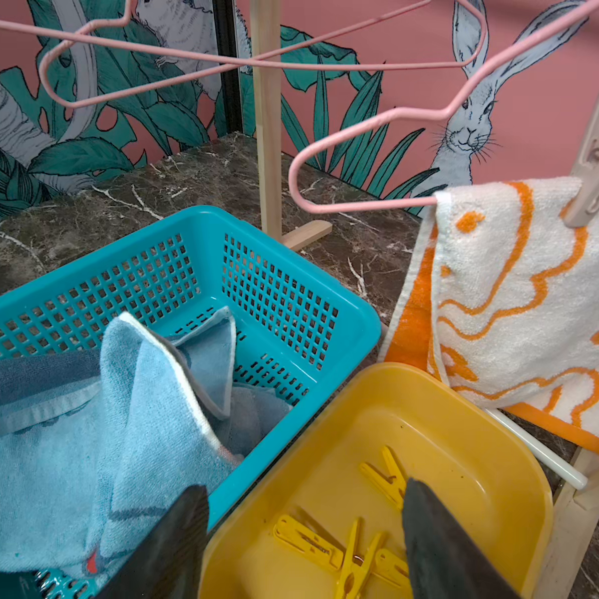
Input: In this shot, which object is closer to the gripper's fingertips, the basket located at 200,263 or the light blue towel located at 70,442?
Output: light blue towel
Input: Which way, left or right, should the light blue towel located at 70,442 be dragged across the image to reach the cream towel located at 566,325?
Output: right
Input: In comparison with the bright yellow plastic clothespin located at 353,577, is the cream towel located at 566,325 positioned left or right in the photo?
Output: right
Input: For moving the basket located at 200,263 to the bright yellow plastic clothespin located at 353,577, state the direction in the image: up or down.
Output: down
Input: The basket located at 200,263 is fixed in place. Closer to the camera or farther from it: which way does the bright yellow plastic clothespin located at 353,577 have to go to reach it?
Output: farther
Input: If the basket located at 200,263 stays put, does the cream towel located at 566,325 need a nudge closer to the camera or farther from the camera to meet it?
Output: farther
